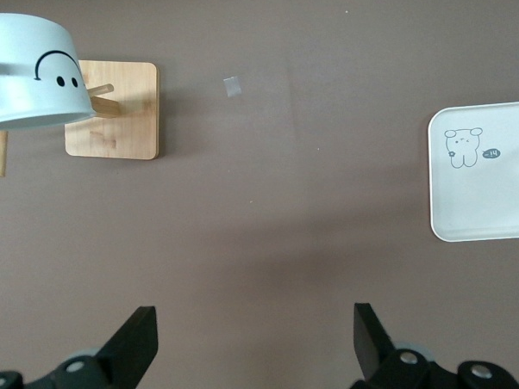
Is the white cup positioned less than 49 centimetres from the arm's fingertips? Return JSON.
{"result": true}
